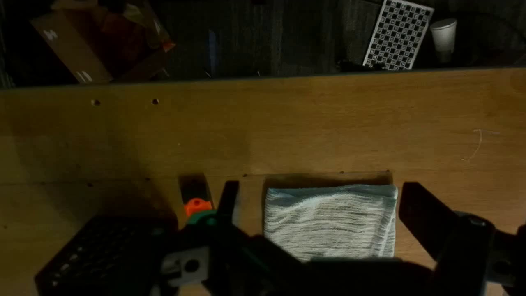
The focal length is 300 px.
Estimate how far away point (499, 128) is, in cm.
42.8
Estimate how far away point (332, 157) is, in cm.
44.3
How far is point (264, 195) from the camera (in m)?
0.466
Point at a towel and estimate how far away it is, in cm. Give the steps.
Pixel: (331, 221)
Edge pixels: (264, 226), (395, 220)
Apparent size = sqrt((395 - 264)**2 + (226 - 220)**2) = 131 px
Actual size ~ 19.7 cm
Depth = focal length * actual size / apparent size = 300 * 19.7 / 131 = 45.1 cm
